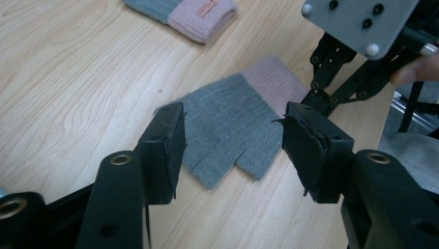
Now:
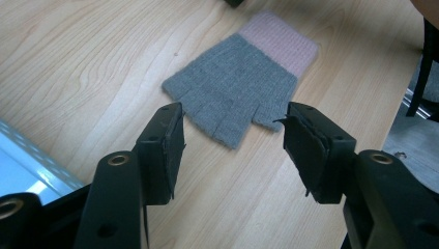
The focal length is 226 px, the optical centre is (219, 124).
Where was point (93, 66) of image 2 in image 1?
[77, 110]
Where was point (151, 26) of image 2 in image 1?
[134, 64]
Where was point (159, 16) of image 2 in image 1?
[142, 52]
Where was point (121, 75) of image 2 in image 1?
[106, 117]
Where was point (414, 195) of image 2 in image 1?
on the gripper
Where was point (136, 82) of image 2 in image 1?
[121, 123]
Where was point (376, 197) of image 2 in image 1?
on the gripper
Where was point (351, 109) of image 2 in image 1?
hidden
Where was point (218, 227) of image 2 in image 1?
out of view
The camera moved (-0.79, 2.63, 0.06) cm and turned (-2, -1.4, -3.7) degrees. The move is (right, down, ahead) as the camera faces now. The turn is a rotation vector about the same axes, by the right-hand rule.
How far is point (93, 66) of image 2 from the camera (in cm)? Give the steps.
Same point in image 1: (77, 110)
Lens distortion: small
With the camera's turn undone = (77, 110) rotated by (2, 1.4, 3.7) degrees = (86, 93)
Parallax in y = 93 - 66 = 27 px
Pixels from centre = 93 - 124 = -31 px
Depth = (focal length * move down - pixels from centre * move ahead) / parallax = (226 * 2.63 - (-31) * 0.06) / 27 = (594.38 - (-1.86)) / 27 = 596.24 / 27 = 22.1 cm
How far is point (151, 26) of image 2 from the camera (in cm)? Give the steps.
Same point in image 1: (134, 64)
Lens distortion: small
With the camera's turn undone = (134, 64) rotated by (2, 1.4, 3.7) degrees = (144, 51)
Parallax in y = 51 - 26 = 25 px
Pixels from centre = 51 - 124 = -73 px
Depth = (focal length * move down - pixels from centre * move ahead) / parallax = (226 * 2.63 - (-73) * 0.06) / 25 = (594.38 - (-4.38)) / 25 = 598.76 / 25 = 24.0 cm
